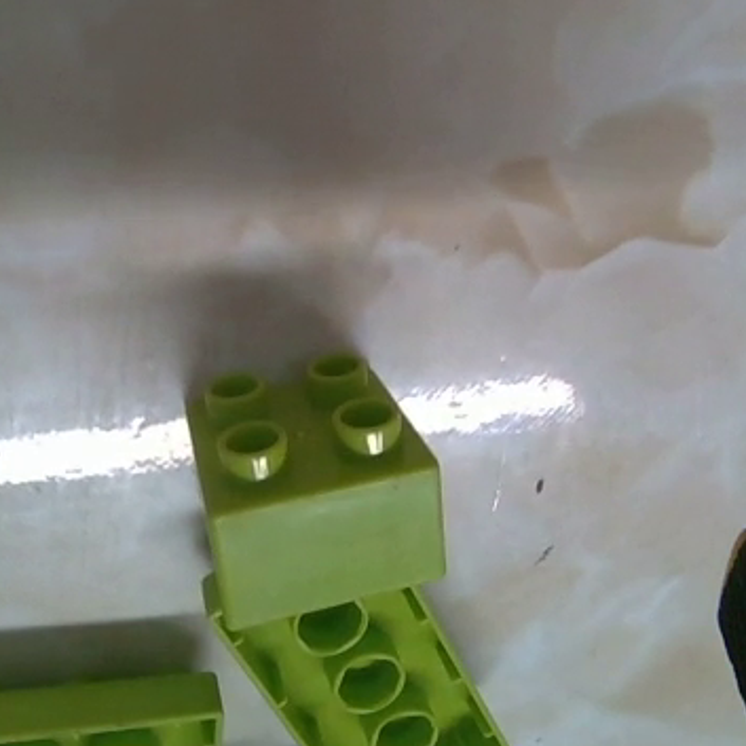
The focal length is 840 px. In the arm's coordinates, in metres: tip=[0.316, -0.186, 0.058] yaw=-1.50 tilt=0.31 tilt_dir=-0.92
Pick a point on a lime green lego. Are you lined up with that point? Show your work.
Lime green lego: pixel (322, 485)
Where the gripper would land: (280, 489)
Error right in the picture ~ 0.006 m
Error up in the picture ~ 0.000 m
Picture right, in the arm's axes = (cos(yaw), sin(yaw)) = (cos(-1.50), sin(-1.50)) = (0.071, -0.997)
Picture up, in the arm's axes = (-sin(yaw), cos(yaw)) = (0.997, 0.071)
Move = error right * picture right + error up * picture up = 0.006 * (0.071, -0.997) + 0.000 * (0.997, 0.071) = (0.000, -0.006) m
Target = tip + move = (0.316, -0.186) + (0.000, -0.006) = (0.316, -0.192) m
Length of the move = sqrt(0.000**2 + (-0.006)**2) = 0.006 m
Lined up (within 0.02 m)? 0.006 < 0.02, so yes
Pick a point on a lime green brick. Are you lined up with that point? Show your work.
Lime green brick: pixel (364, 677)
Where the gripper would land: (280, 489)
Error right in the picture ~ 0.020 m
Error up in the picture ~ -0.054 m
Picture right, in the arm's axes = (cos(yaw), sin(yaw)) = (cos(-1.50), sin(-1.50)) = (0.071, -0.997)
Picture up, in the arm's axes = (-sin(yaw), cos(yaw)) = (0.997, 0.071)
Move = error right * picture right + error up * picture up = 0.020 * (0.071, -0.997) + (-0.054) * (0.997, 0.071) = (-0.052, -0.024) m
Target = tip + move = (0.316, -0.186) + (-0.052, -0.024) = (0.264, -0.210) m
Length of the move = sqrt((-0.052)**2 + (-0.024)**2) = 0.057 m
Lined up (within 0.02 m)? 0.057 >= 0.02, so no
